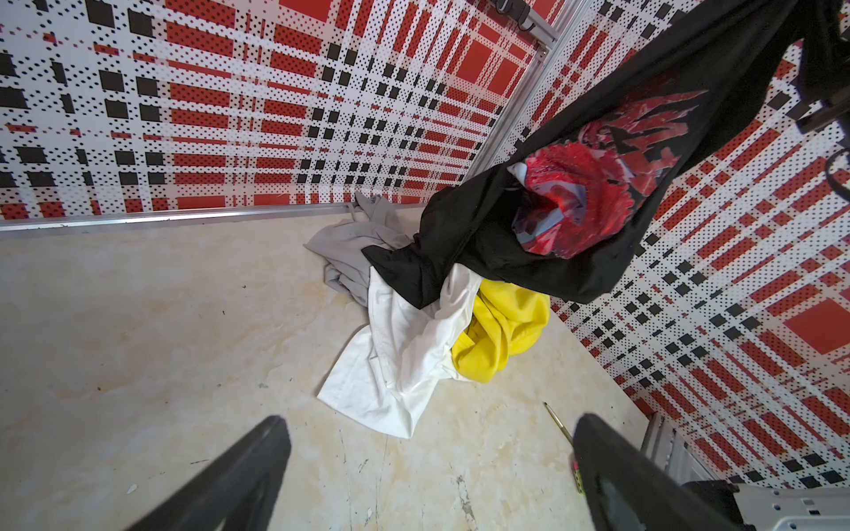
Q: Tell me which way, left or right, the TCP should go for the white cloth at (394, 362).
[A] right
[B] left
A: [B] left
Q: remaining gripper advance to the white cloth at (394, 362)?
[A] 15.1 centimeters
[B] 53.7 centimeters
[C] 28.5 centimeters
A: [C] 28.5 centimeters
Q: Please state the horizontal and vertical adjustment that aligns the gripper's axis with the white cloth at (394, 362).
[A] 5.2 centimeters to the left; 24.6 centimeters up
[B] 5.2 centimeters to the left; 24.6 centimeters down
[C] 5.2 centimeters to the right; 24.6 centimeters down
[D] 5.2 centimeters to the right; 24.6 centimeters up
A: [B] 5.2 centimeters to the left; 24.6 centimeters down
